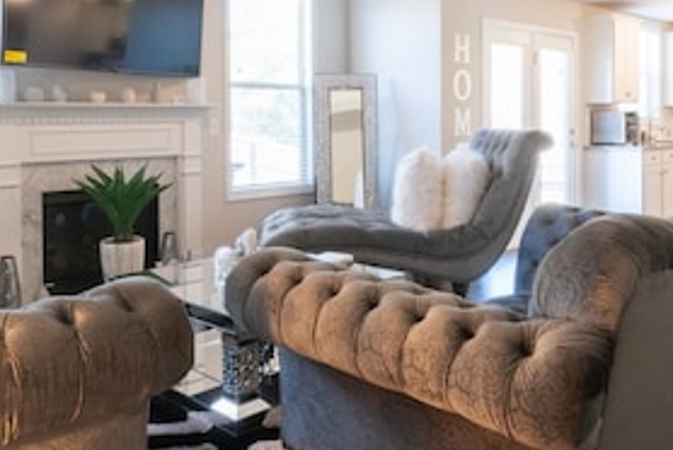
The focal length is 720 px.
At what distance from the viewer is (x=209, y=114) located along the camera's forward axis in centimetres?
511

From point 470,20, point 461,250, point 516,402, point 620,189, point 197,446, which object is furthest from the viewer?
point 620,189

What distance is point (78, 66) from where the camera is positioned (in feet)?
13.2

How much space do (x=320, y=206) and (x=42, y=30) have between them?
1887mm

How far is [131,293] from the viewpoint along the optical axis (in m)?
1.74

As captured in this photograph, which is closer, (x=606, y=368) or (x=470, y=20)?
(x=606, y=368)

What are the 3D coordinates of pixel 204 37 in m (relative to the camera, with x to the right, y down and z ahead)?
(-0.94, -1.34, 5.02)

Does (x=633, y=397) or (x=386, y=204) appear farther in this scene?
(x=386, y=204)

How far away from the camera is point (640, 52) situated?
7.28 m

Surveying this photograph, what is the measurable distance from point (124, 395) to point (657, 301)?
116cm

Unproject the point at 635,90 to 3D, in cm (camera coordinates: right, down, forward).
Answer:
(299, -136, 715)

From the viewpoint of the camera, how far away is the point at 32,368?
1531 mm

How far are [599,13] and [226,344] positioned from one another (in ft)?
18.7

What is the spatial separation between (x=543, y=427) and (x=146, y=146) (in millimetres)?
3761

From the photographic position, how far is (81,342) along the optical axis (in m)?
1.60

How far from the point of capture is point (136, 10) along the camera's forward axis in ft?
13.9

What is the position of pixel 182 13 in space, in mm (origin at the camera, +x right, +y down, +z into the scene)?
(-987, -1365, 4513)

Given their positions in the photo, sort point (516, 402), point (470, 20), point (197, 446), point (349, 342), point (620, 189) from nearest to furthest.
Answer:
point (516, 402) < point (349, 342) < point (197, 446) < point (470, 20) < point (620, 189)

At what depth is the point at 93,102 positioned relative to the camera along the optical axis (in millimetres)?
4367

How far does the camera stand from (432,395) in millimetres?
1577

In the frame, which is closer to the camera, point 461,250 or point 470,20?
point 461,250

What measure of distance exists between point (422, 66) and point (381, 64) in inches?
16.9

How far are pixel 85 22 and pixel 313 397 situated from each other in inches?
111
